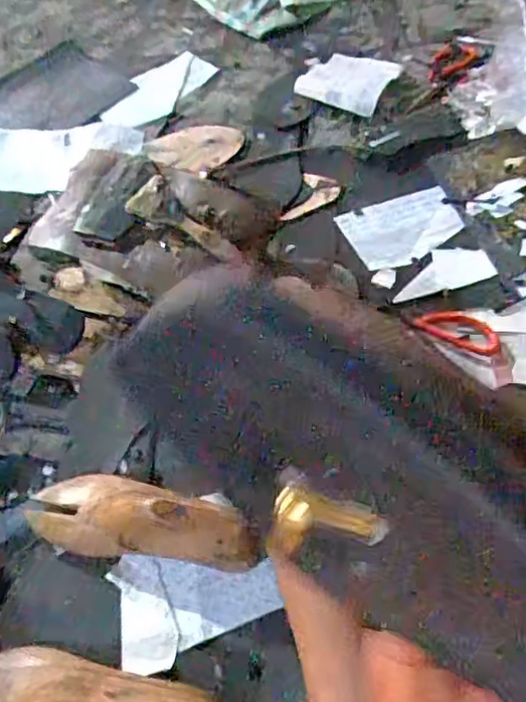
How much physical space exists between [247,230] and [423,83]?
452 millimetres

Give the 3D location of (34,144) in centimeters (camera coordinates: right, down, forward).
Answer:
(-35.6, -32.3, 97.4)

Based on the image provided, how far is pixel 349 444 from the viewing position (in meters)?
0.679

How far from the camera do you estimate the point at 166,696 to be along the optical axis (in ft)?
1.637

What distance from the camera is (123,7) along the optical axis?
1.158 metres

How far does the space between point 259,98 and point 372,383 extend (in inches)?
21.71

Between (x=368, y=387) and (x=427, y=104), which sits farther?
(x=427, y=104)

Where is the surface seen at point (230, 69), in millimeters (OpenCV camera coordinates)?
(-54, -472, 1046)

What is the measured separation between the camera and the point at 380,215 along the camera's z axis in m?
0.820

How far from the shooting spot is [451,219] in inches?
31.54

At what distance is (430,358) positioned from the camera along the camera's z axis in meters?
0.695

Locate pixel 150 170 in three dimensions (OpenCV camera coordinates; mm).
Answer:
(-137, -220, 760)

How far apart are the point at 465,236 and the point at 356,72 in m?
0.378

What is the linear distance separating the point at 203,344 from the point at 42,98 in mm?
577

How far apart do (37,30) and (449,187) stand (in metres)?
0.806

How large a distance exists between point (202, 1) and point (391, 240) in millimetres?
717

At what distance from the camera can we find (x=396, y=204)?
2.713ft

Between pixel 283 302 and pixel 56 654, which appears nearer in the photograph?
pixel 56 654

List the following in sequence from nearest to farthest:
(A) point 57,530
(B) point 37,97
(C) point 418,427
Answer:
(A) point 57,530 → (C) point 418,427 → (B) point 37,97

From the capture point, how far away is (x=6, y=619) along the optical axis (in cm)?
58.7

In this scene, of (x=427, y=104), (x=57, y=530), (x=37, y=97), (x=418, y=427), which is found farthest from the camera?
(x=37, y=97)

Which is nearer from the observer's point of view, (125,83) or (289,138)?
(289,138)

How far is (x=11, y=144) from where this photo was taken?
3.190ft
